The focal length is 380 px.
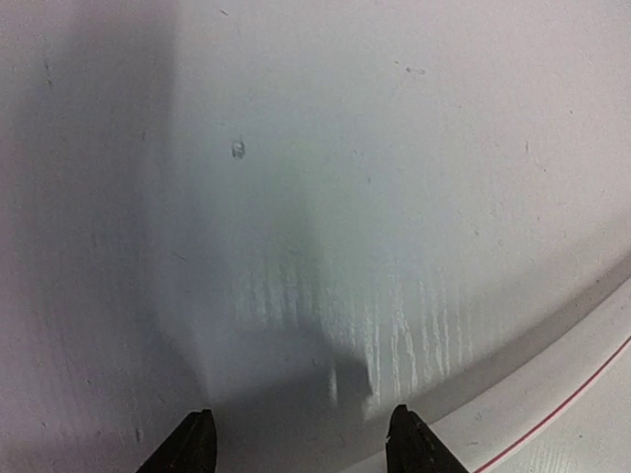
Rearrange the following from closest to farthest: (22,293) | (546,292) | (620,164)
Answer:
(22,293) → (546,292) → (620,164)

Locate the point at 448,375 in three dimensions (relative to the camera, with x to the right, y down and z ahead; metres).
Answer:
(0.046, 0.048, 0.118)

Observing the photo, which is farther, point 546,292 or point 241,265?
point 546,292

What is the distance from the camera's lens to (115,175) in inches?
3.36

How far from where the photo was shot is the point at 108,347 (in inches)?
3.35

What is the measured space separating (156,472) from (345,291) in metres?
0.07

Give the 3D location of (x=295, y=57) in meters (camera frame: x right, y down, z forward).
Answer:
(-0.006, -0.051, 0.099)

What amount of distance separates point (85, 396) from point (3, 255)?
0.04 m

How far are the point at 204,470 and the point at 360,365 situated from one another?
5.4cm

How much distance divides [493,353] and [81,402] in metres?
0.14

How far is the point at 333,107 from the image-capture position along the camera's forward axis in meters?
0.10

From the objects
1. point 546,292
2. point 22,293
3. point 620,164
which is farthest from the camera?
point 620,164

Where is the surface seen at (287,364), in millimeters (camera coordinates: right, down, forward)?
(-8, 36, 100)

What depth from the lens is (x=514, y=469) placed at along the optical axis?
0.14 meters

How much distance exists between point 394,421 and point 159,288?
0.07 meters

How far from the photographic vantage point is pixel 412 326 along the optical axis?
0.11m

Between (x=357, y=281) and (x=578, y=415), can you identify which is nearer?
(x=357, y=281)

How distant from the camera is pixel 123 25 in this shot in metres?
0.08

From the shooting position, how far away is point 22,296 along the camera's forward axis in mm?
77

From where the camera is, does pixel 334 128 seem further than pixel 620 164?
No

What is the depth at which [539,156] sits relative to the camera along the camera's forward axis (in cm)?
13.2

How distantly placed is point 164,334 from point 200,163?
45 mm

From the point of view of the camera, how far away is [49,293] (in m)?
0.08
